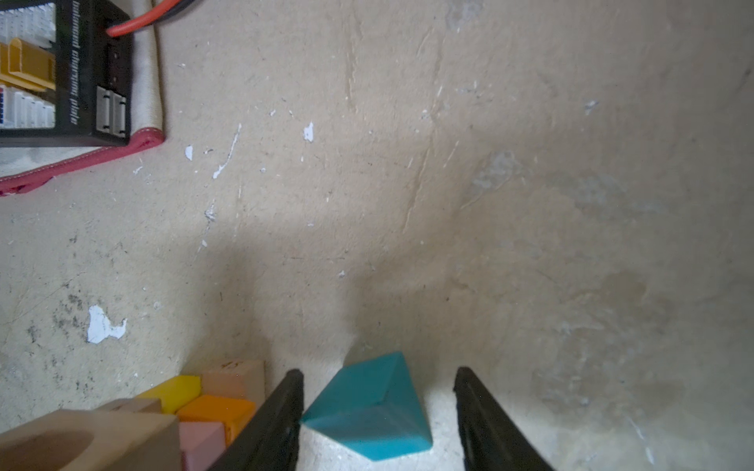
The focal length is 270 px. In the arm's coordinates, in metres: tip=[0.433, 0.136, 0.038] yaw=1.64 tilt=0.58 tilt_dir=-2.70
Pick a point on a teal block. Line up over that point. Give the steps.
Teal block: pixel (365, 411)
Where the gripper would land: (373, 385)
Offset right in the image ~ 0.001 m
Offset up in the image ~ -0.001 m
Image right, in the arm's axes = (cos(yaw), sin(yaw)) = (cos(1.64), sin(1.64)) = (-0.069, 0.998)
Image up, in the arm's axes = (-sin(yaw), cos(yaw)) = (-0.998, -0.069)
Move = offset right * image right + offset up * image up = 0.001 * (-0.069, 0.998) + (-0.001) * (-0.998, -0.069) = (0.001, 0.001) m
Goal = tip + move = (0.433, 0.136) + (0.001, 0.001) = (0.434, 0.137) m
Distance to move = sqrt(0.001**2 + 0.001**2) = 0.001 m
Lined up before the move (within 0.02 m)? 0.001 < 0.02, so yes
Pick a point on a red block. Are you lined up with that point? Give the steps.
Red block: pixel (202, 435)
Where the gripper would land: (373, 385)
Offset right in the image ~ -0.059 m
Offset up in the image ~ -0.017 m
Image right, in the arm's axes = (cos(yaw), sin(yaw)) = (cos(1.64), sin(1.64)) = (-0.069, 0.998)
Image up, in the arm's axes = (-sin(yaw), cos(yaw)) = (-0.998, -0.069)
Move = offset right * image right + offset up * image up = -0.059 * (-0.069, 0.998) + (-0.017) * (-0.998, -0.069) = (0.021, -0.058) m
Goal = tip + move = (0.433, 0.136) + (0.021, -0.058) = (0.454, 0.078) m
Distance to move = sqrt(0.021**2 + (-0.058)**2) = 0.062 m
Lined up (within 0.02 m)? 0.062 >= 0.02, so no
